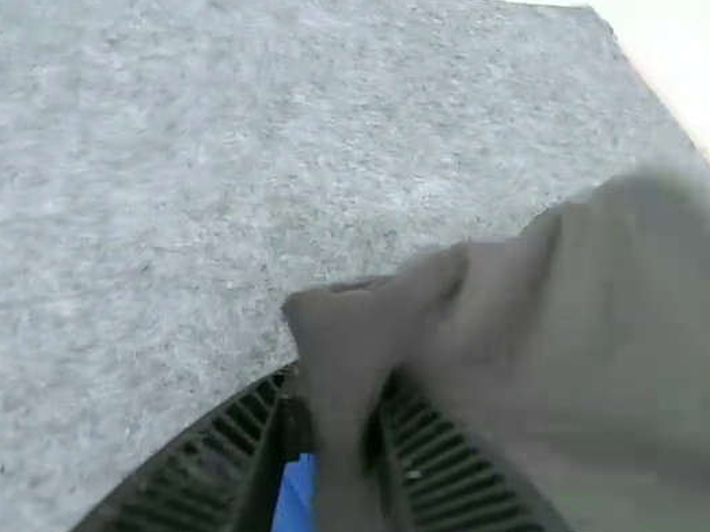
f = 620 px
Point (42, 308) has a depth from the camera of 19 cm.
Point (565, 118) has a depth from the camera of 39 cm.
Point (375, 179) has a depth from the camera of 29 cm.
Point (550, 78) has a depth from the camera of 40 cm.
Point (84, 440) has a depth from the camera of 18 cm.
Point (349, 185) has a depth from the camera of 28 cm.
